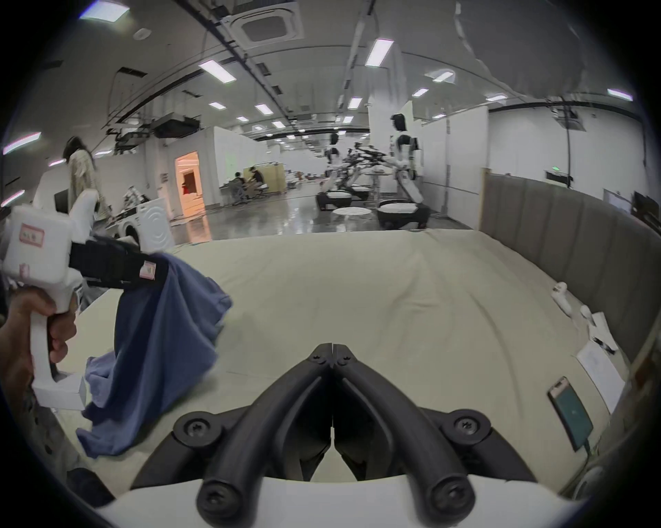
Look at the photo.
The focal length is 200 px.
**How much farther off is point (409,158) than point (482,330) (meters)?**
1.74 meters

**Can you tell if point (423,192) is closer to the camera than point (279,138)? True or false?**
true

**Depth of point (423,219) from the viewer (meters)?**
2.33 meters

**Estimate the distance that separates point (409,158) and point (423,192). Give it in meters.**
1.94 meters

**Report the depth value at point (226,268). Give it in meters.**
0.67 meters

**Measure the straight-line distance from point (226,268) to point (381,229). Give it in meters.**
2.27 meters

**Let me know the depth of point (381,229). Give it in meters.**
2.60 meters

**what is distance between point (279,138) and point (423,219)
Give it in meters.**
6.87 meters

